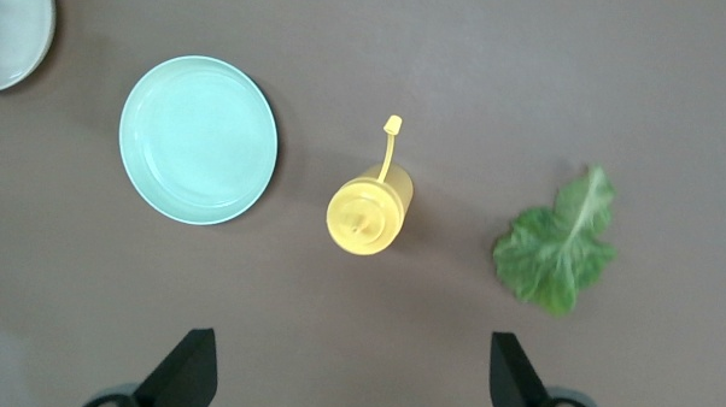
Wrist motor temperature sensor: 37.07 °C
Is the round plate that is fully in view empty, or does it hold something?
It is empty.
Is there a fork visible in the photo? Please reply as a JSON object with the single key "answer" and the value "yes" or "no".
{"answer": "no"}
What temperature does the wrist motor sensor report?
The wrist motor sensor reports a temperature of 37.07 °C.
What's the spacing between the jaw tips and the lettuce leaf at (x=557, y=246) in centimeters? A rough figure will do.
about 40 centimetres
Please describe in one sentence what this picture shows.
The picture shows a turquoise plate, a yellow squeeze bottle and a green lettuce leaf on a greyish-brown surface, with part of a pale dish at the upper left and two black gripper fingers at the bottom edge.
